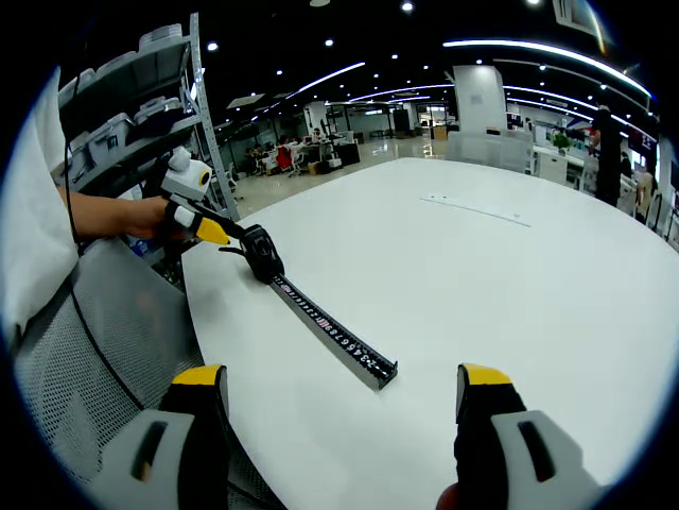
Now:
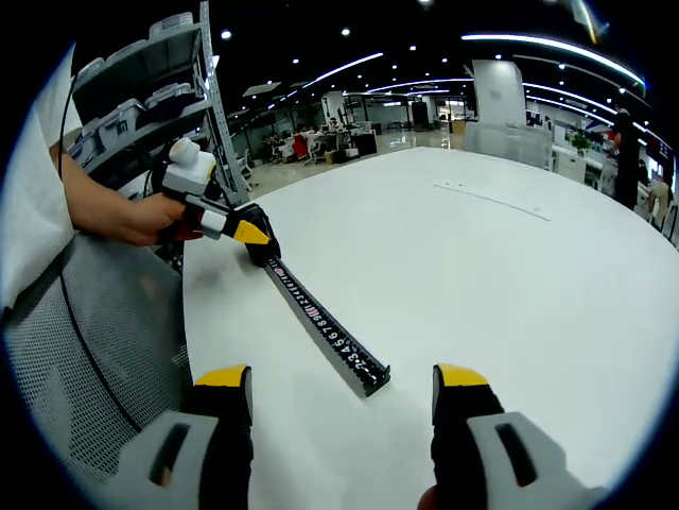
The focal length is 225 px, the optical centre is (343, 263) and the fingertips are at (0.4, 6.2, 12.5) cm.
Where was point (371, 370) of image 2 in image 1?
[381, 367]
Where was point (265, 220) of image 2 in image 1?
[269, 240]
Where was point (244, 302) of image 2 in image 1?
[252, 315]
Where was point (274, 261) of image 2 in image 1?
[279, 278]
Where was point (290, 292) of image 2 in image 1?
[299, 306]
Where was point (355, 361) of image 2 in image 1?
[367, 361]
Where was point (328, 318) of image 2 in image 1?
[338, 327]
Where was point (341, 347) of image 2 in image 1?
[353, 351]
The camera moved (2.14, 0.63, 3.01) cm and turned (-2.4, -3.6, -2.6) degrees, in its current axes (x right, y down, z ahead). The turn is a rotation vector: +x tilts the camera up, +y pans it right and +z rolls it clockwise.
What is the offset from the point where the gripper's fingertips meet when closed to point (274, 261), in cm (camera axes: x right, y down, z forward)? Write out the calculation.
In image 1: (279, 278)
Lens distortion: small
Without the rotation = (279, 278) rotated by (2.4, 3.6, 2.6) degrees = (294, 266)
Parallax in x = 294 - 274 = 20 px
Pixels from centre = 294 - 343 = -49 px
Depth = (focal length * move right - pixels from centre * move ahead) / parallax = (225 * 2.14 - (-49) * 3.01) / 20 = (481.5 - (-147.49)) / 20 = 628.99 / 20 = 31.4 cm
Right of the camera ~ -9.9 cm
Down from the camera ~ -0.2 cm
Offset = (right, down, depth) - fingertips = (-9.9, -0.2, 31.4) - (0.4, 6.2, 12.5) = (-10.3, -6.4, 18.9) cm
Is that point where the fingertips would close? no
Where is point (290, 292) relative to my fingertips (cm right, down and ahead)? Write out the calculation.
In image 1: (299, 306)
Lens distortion: small
Without the rotation = (299, 306) rotated by (2.4, 3.6, 2.6) degrees = (312, 294)
Parallax in x = 312 - 290 = 22 px
Pixels from centre = 312 - 343 = -31 px
Depth = (focal length * move right - pixels from centre * move ahead) / parallax = (225 * 2.14 - (-31) * 3.01) / 22 = (481.5 - (-93.31)) / 22 = 574.81 / 22 = 26.1 cm
Right of the camera ~ -6.3 cm
Down from the camera ~ 3.5 cm
Offset = (right, down, depth) - fingertips = (-6.3, 3.5, 26.1) - (0.4, 6.2, 12.5) = (-6.7, -2.7, 13.6) cm
Is that point where the fingertips would close? no
